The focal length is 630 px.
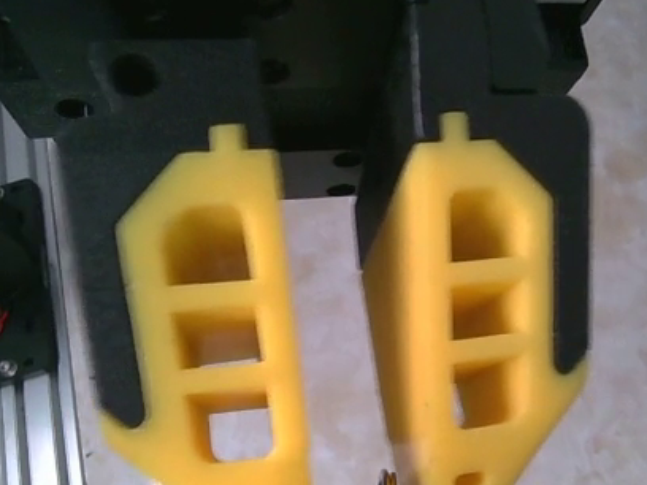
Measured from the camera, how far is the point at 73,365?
0.531 m

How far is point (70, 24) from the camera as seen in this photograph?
9.1 centimetres

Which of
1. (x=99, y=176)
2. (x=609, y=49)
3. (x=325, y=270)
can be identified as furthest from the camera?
(x=609, y=49)

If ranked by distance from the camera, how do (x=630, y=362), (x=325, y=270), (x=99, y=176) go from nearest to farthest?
1. (x=99, y=176)
2. (x=630, y=362)
3. (x=325, y=270)

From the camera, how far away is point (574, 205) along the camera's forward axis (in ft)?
0.297

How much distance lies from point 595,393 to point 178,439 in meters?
0.434

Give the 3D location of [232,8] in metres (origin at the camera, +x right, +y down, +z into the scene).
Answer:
(-0.012, -0.032, 0.091)

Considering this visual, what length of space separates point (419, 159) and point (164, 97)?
35mm

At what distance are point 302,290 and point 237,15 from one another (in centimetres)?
44.2

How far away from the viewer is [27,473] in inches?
19.41

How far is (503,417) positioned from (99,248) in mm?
64

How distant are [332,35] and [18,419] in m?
0.517

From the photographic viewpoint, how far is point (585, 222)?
91 mm

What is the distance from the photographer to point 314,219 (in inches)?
22.04

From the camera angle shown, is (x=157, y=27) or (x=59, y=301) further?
(x=59, y=301)

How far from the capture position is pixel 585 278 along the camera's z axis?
0.298 feet

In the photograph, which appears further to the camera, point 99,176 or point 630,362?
point 630,362

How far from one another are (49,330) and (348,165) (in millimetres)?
479

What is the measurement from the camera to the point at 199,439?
87 millimetres

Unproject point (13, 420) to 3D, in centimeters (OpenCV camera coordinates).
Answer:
(-24.9, 14.5, 51.6)

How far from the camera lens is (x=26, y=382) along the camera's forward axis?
1.743 ft

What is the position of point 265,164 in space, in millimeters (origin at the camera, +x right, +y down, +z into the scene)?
(-7, -10, 85)
